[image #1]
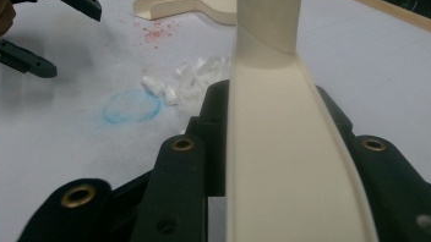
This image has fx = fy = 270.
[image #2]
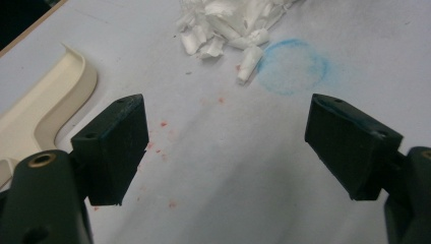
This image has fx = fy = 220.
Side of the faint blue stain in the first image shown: left.
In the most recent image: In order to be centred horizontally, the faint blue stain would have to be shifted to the left.
